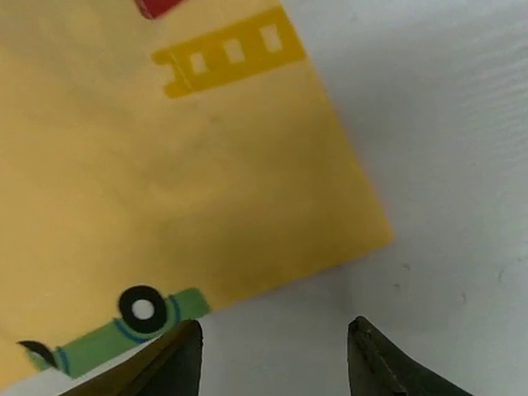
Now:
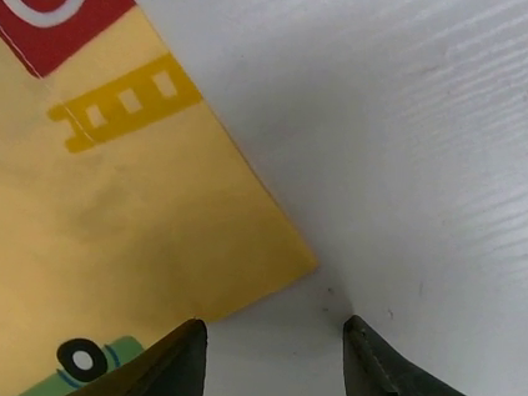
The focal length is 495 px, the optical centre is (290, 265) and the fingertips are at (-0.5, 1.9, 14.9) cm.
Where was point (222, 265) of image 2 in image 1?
[299, 229]
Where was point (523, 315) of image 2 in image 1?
out of view
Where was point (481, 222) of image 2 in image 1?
out of view
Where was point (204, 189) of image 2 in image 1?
[293, 148]
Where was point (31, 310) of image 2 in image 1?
[102, 253]
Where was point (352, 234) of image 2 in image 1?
[437, 212]
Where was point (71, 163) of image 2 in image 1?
[167, 107]
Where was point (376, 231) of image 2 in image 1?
[462, 211]
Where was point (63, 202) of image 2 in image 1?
[152, 147]
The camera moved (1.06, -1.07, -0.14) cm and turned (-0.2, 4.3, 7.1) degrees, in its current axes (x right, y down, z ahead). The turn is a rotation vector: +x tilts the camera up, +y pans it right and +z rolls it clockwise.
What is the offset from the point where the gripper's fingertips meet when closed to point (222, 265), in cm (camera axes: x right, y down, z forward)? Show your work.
In image 1: (299, 229)
Lens distortion: small
Without the rotation = (299, 229) rotated by (0.2, -4.3, -7.1) degrees = (257, 229)
Shift in y = 229 - 265 = -36 px
Pixels from centre = 229 - 265 = -36 px
Depth = (focal length · move down - pixels from centre · move ahead) / shift = (495 · (-1.07) - (-36) · (-0.14)) / (-36) = (-529.65 - 5.04) / (-36) = -534.69 / (-36) = 14.9 cm
Right of the camera = (x - centre x) · depth / focal length = (222 - 290) · 14.9 / 495 = -2.0 cm
Down from the camera = (y - centre y) · depth / focal length = (265 - 265) · 14.9 / 495 = 0.0 cm
Offset = (right, down, depth) - fingertips = (-2.0, 0.0, 14.9) - (-0.5, 1.9, 14.9) = (-1.5, -1.9, 0.0) cm
Is that point where the fingertips would close? maybe
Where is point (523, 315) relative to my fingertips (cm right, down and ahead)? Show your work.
In image 1: out of view, so can't triangulate
Depth by eye ≈ 14.4 cm
Right of the camera = (x - centre x) · depth / focal length = (523 - 290) · 14.4 / 495 = 6.8 cm
Down from the camera = (y - centre y) · depth / focal length = (315 - 265) · 14.4 / 495 = 1.5 cm
Offset = (right, down, depth) - fingertips = (6.8, 1.5, 14.4) - (-0.5, 1.9, 14.9) = (7.3, -0.4, -0.5) cm
Is that point where the fingertips would close? no
